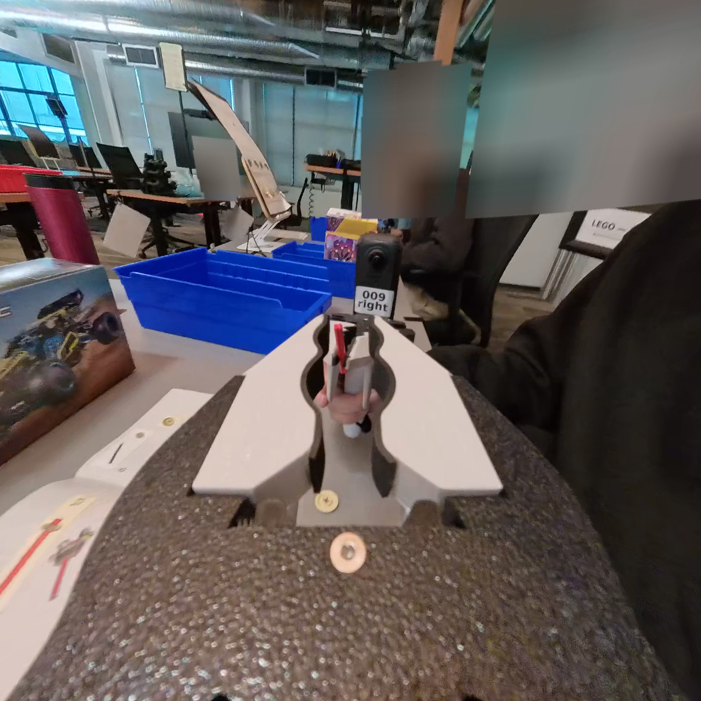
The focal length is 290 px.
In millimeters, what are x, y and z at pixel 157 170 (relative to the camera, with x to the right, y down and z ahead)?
(-1820, -1702, 2765)

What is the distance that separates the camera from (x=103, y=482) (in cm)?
25.6

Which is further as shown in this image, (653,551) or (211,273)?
(211,273)

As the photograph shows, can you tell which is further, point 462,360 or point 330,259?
point 330,259

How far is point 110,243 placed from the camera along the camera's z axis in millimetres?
2824

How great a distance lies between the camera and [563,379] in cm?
36.6

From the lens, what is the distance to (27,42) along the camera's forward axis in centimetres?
497.5

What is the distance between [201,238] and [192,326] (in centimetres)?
430.0

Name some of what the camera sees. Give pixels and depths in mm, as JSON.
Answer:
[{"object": "red axle", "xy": [340, 347], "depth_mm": 165}]

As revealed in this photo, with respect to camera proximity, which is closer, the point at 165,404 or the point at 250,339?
the point at 165,404

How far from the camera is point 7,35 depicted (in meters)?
4.805

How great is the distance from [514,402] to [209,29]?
6873mm

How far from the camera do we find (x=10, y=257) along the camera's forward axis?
2794mm

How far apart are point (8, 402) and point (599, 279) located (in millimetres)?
590

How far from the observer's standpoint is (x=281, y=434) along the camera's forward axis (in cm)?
7.6

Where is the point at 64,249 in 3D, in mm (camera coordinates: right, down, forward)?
(-477, -169, 489)

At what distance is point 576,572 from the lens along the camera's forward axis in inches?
2.02

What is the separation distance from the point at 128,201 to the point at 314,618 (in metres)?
3.933
